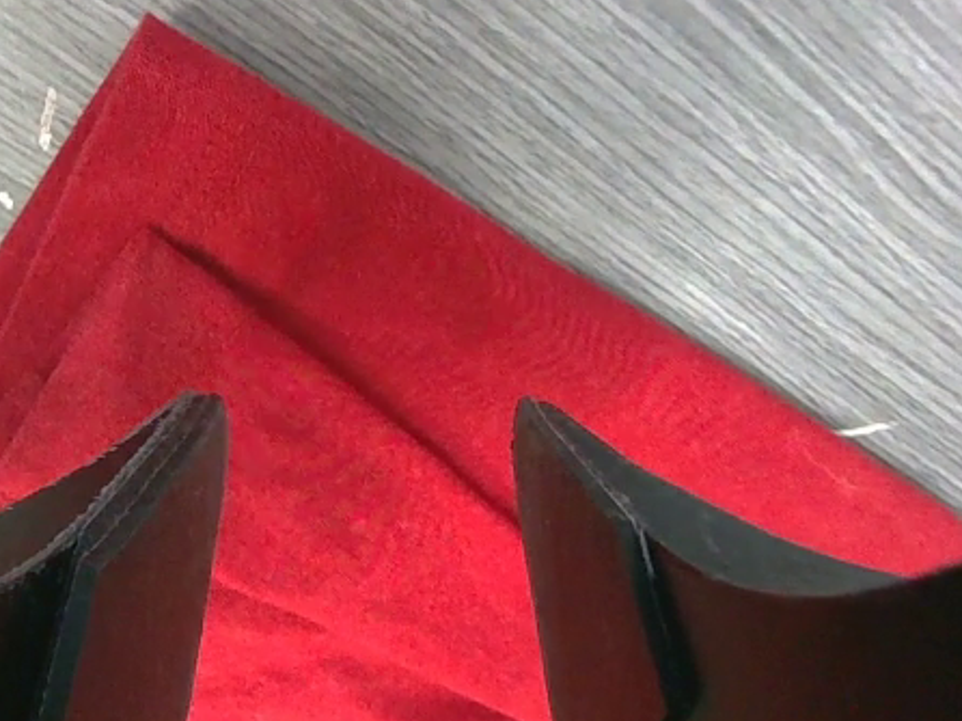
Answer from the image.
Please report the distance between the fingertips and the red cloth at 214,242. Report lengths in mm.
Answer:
46 mm
